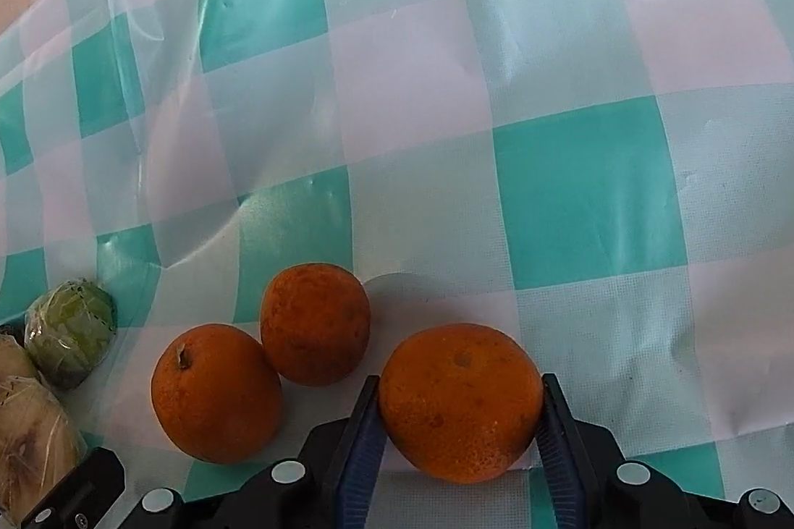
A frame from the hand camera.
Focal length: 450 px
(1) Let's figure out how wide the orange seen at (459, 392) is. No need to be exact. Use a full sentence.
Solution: From the image, the width of the orange seen at (459, 392) is estimated at 0.04 meters.
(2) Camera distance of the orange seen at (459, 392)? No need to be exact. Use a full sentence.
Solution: The distance from the camera to the orange seen at (459, 392) is 0.10 meters.
